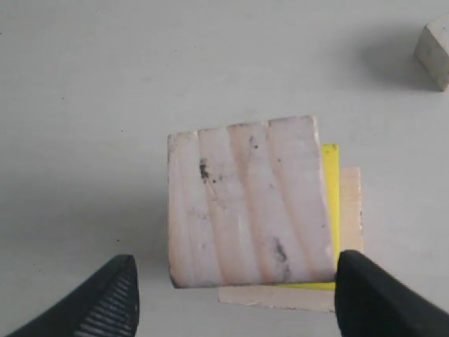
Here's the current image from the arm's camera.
How far is the big pale block near (250, 212) from me, looking through this camera?
Answer:
12cm
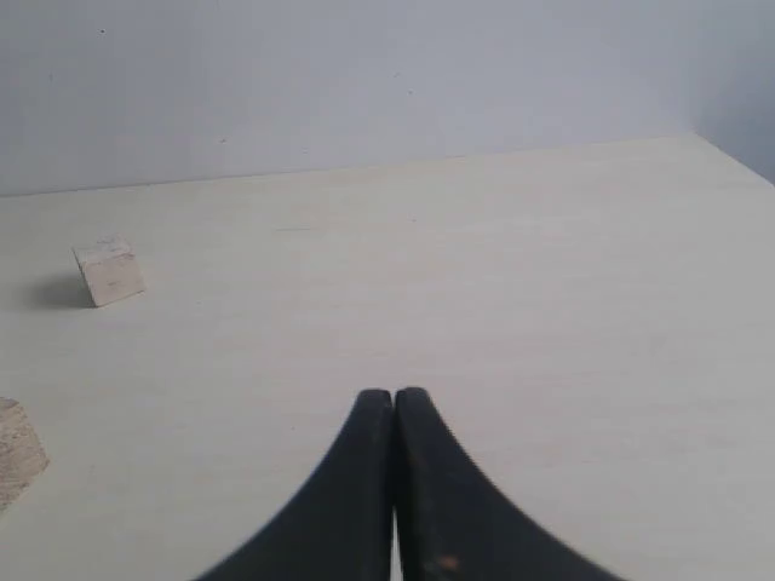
How far is the smallest pale cube near (109, 265) from me, looking through this camera?
Answer:
47cm
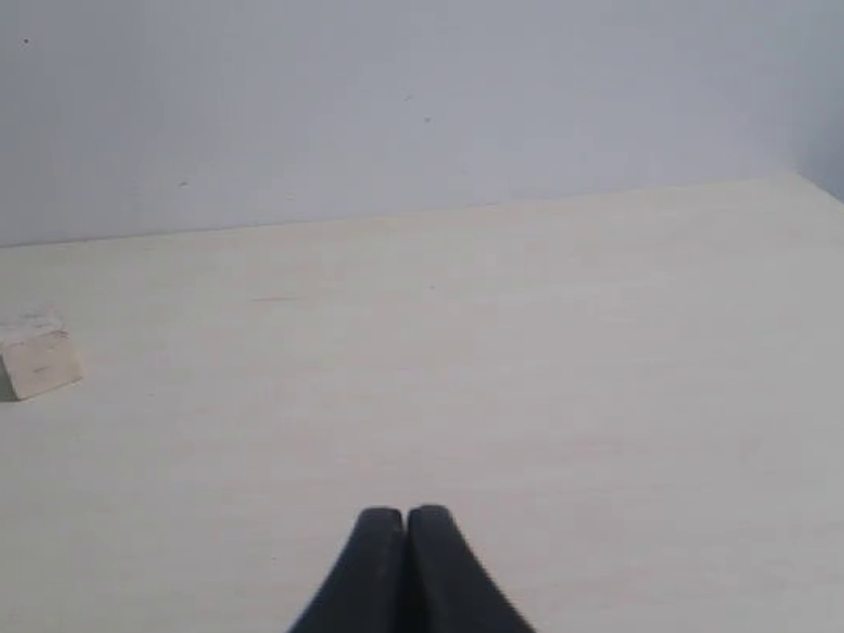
How far is the smallest pale cube near (35, 346) from me, looking through this camera?
Answer:
47cm
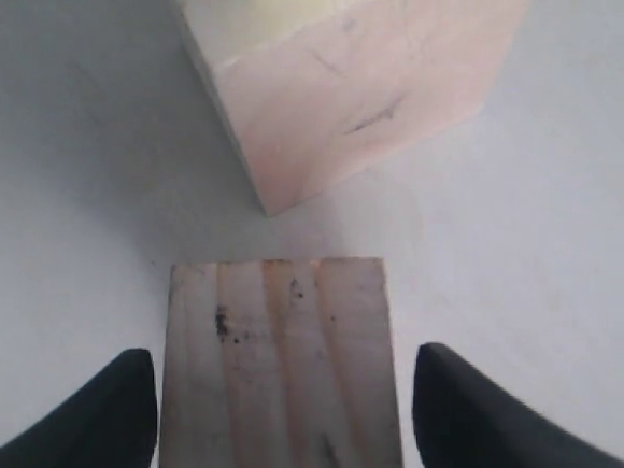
How far is the big pale block near (281, 414) from me, looking through this camera?
Answer:
11cm
